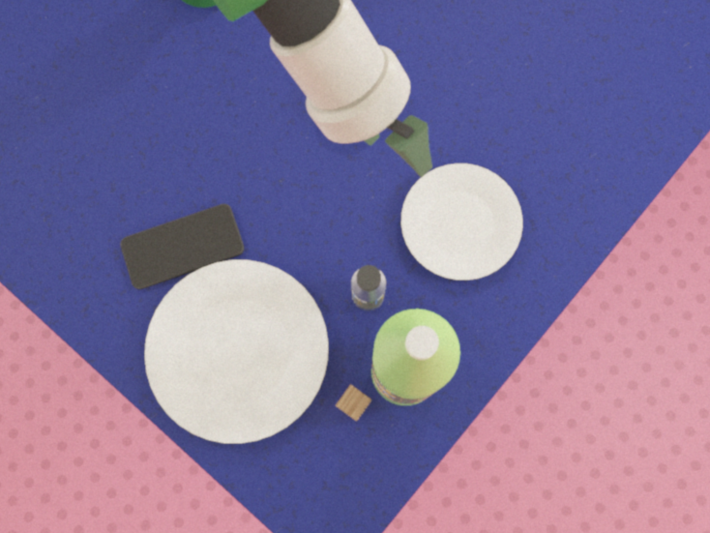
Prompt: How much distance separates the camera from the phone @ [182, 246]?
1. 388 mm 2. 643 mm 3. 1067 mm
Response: 3.

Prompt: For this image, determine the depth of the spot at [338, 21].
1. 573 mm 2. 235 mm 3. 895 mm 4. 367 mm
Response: 1.

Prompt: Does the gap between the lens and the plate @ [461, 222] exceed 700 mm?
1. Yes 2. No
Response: 1.

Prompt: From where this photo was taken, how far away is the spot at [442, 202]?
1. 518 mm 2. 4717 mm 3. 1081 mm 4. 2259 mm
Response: 3.

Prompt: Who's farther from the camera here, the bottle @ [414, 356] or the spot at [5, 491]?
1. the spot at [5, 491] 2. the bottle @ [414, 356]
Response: 1.

